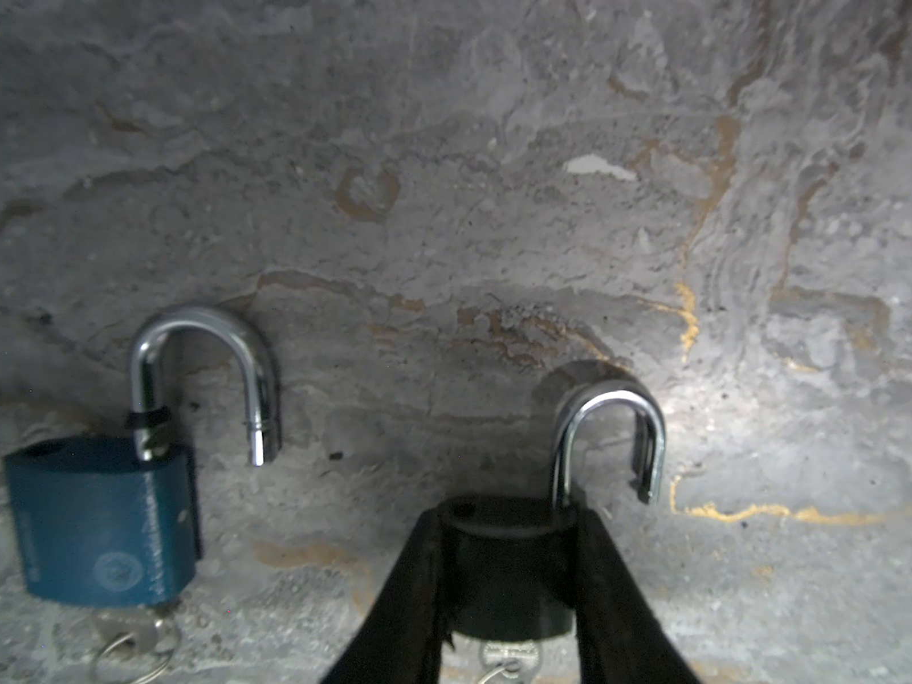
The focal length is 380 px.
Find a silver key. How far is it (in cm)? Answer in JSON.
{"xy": [511, 654], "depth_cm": 10.5}
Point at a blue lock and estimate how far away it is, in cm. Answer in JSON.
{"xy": [102, 520], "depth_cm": 9.0}
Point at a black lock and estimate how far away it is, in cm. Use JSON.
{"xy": [508, 569], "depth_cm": 7.8}
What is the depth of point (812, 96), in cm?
7.6
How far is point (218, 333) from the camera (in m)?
0.088
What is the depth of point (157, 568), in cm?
9.4
